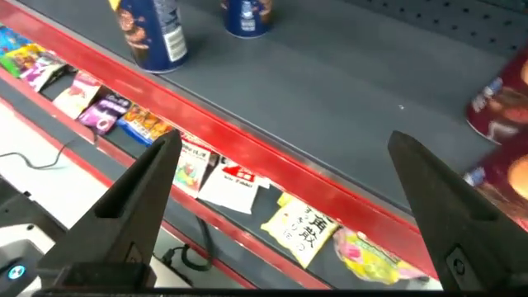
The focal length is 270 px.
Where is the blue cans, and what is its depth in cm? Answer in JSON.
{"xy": [153, 33], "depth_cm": 26.8}
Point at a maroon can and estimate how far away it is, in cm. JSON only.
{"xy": [503, 107], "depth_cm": 25.9}
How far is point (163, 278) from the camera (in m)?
0.986
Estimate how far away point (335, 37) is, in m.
0.374
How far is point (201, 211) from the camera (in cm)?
68.3
